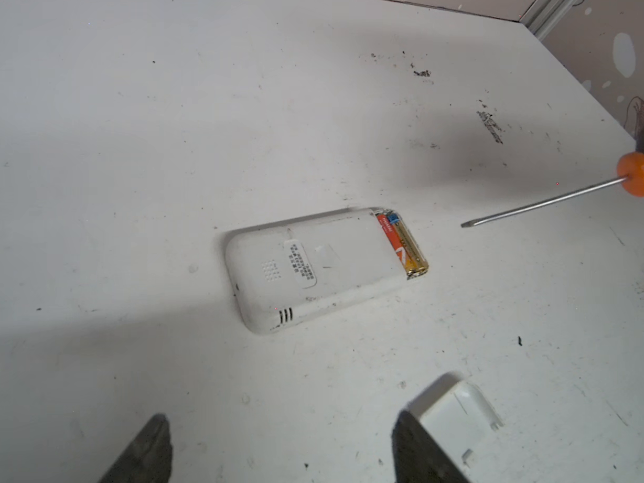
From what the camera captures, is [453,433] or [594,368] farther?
[594,368]

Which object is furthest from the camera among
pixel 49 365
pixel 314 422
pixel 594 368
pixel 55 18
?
pixel 594 368

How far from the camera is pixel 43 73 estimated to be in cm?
21.1

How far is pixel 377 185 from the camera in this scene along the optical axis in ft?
0.945

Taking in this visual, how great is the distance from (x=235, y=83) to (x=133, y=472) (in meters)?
0.270

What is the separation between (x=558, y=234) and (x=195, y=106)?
0.336 m

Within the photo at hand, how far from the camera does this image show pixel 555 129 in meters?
0.468

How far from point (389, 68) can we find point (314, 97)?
4.83 inches

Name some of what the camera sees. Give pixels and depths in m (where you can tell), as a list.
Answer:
- screwdriver (541, 202)
- batteries (405, 250): 0.249 m

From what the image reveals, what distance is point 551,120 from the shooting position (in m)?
0.476

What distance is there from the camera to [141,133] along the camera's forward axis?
0.723ft

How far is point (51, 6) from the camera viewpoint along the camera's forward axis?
24.1 centimetres

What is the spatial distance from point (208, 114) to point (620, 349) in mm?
356

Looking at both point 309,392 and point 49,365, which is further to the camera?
point 309,392

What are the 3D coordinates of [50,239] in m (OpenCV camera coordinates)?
(-0.141, -0.001, 0.168)

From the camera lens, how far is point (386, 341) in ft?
0.731

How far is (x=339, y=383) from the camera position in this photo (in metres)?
0.197

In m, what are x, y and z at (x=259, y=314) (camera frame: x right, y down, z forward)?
(-0.033, 0.035, 0.182)
